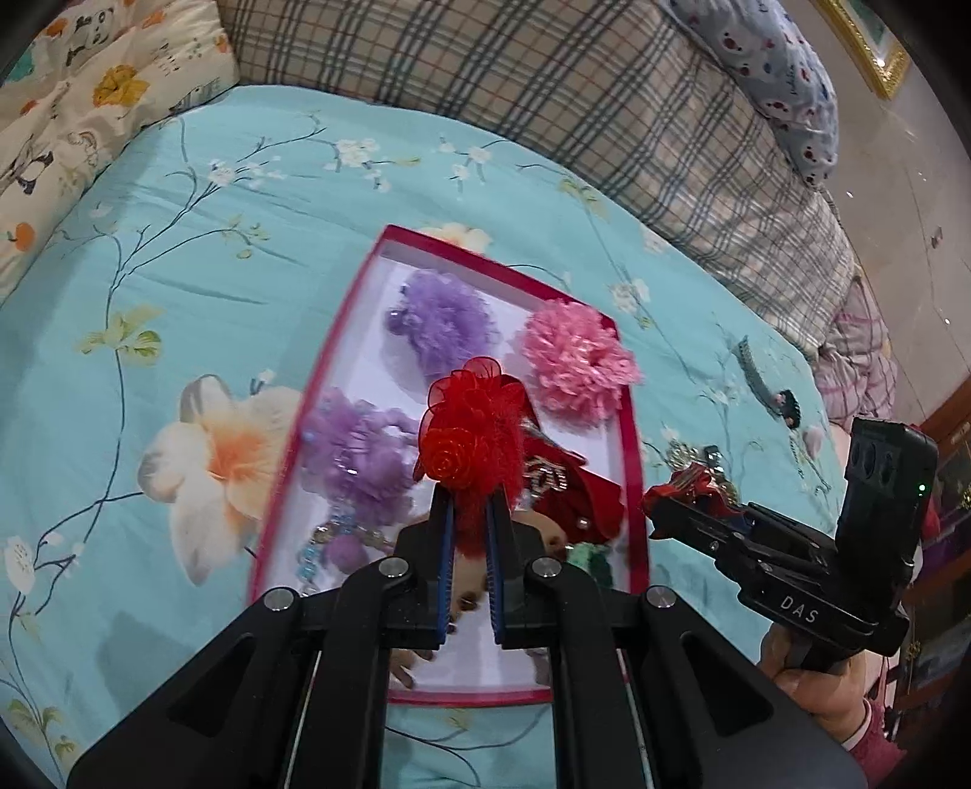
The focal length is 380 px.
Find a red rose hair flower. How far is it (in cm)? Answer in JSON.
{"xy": [470, 434], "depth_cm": 11.3}
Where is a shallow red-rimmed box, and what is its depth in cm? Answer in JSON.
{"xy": [362, 360], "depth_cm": 21.9}
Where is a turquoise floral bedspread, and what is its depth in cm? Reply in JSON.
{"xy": [163, 332], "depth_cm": 16.8}
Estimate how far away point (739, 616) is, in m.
0.219
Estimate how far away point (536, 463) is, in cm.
21.2
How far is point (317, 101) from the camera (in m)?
0.299
